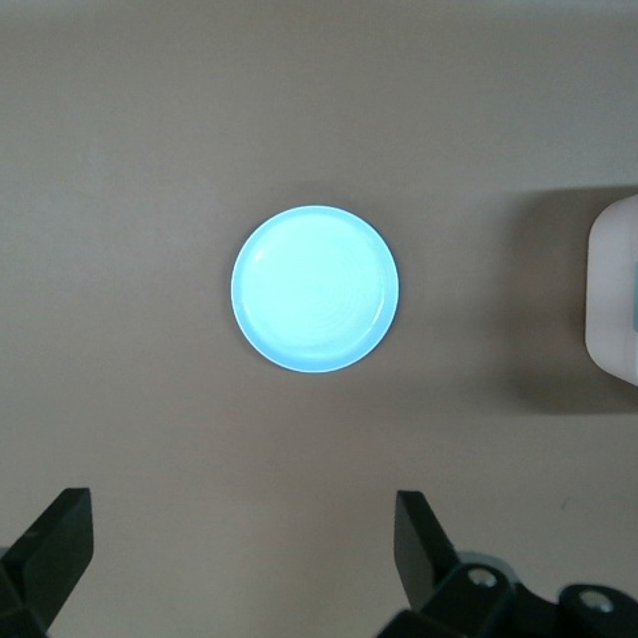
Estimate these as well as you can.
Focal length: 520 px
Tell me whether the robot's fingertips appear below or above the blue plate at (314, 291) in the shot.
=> below
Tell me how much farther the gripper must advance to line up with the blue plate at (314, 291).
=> approx. 427 millimetres
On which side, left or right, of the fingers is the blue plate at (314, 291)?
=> right
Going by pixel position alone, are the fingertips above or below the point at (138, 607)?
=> above
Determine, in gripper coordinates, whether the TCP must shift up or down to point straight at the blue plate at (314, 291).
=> up
